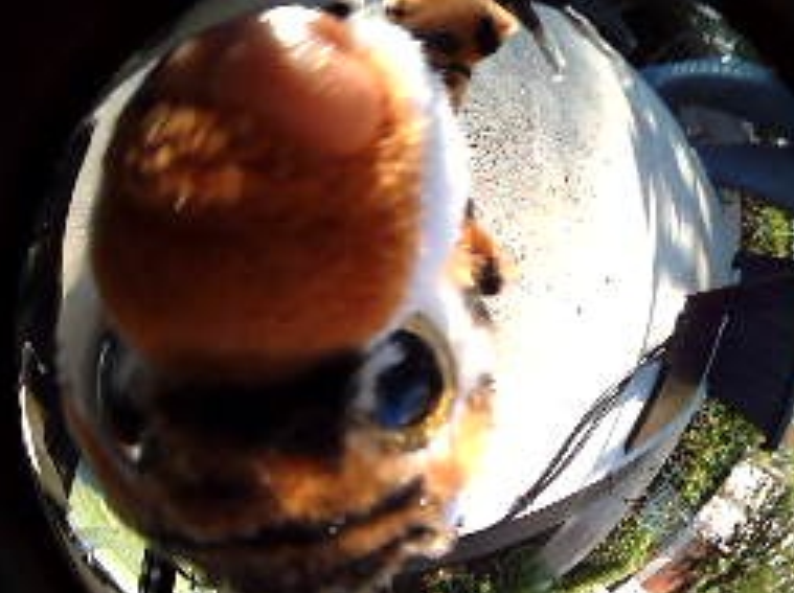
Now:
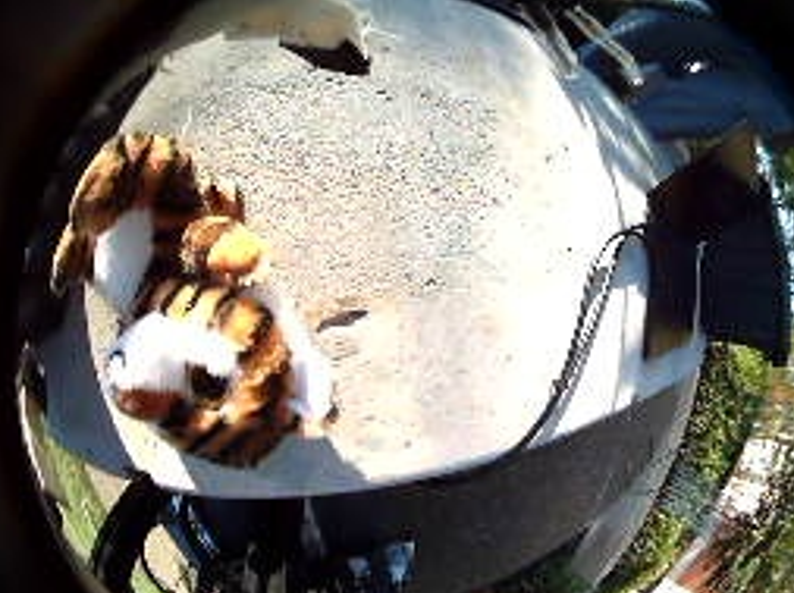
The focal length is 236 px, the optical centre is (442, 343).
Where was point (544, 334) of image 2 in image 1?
[519, 474]
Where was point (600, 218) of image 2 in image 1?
[620, 356]
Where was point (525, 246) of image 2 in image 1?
[518, 423]
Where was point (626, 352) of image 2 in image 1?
[606, 452]
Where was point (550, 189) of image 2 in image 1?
[569, 354]
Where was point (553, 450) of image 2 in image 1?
hidden
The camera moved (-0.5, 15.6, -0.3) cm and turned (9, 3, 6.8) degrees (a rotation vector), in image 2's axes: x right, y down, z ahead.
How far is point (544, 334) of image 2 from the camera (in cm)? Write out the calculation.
In image 1: (519, 474)
Lens distortion: too large to triangulate
Estimated depth ≈ 18.9 cm
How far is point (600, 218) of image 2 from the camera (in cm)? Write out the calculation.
In image 1: (620, 356)
Lens distortion: too large to triangulate
Estimated depth ≈ 20.1 cm
